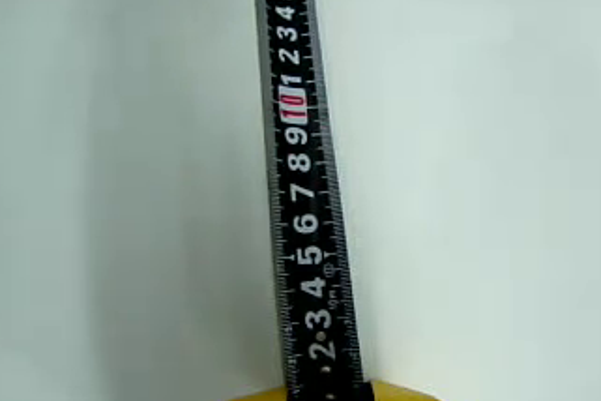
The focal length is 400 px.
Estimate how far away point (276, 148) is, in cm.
12.1
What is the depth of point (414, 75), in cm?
14.0
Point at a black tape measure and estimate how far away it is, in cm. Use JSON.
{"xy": [322, 368], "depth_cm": 10.9}
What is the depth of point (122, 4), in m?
0.15
